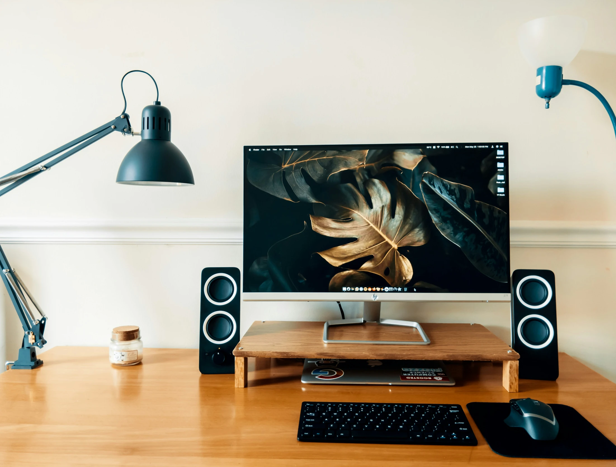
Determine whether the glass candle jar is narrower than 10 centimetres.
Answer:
Yes
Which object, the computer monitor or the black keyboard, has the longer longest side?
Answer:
The computer monitor
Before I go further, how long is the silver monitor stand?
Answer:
~21.2 centimetres
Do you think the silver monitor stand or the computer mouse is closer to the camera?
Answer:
The computer mouse
